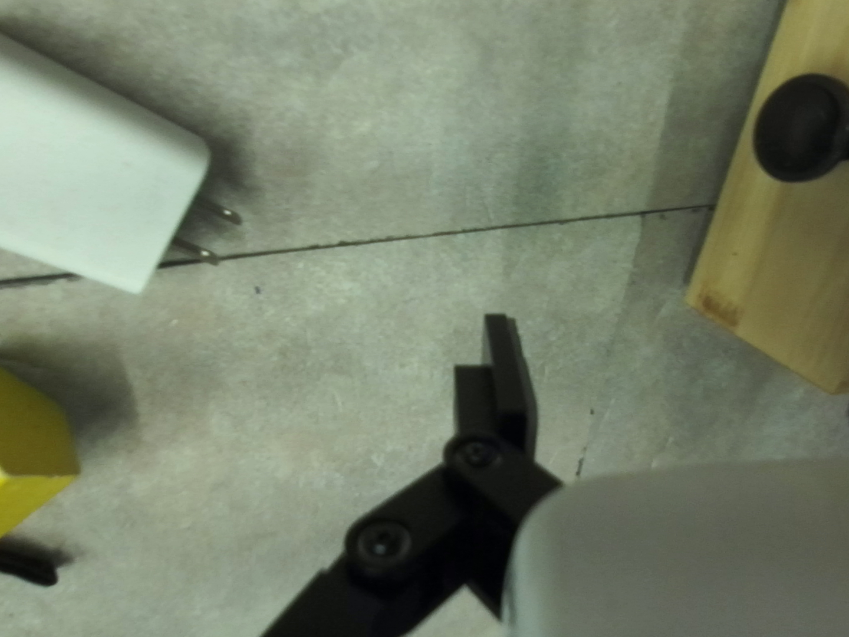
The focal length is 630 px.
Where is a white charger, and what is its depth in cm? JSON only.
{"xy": [45, 154], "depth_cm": 13.0}
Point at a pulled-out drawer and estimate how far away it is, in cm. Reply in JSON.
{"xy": [777, 255], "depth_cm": 21.9}
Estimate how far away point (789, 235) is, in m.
0.214
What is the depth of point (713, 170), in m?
0.244
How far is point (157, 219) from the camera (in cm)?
14.5
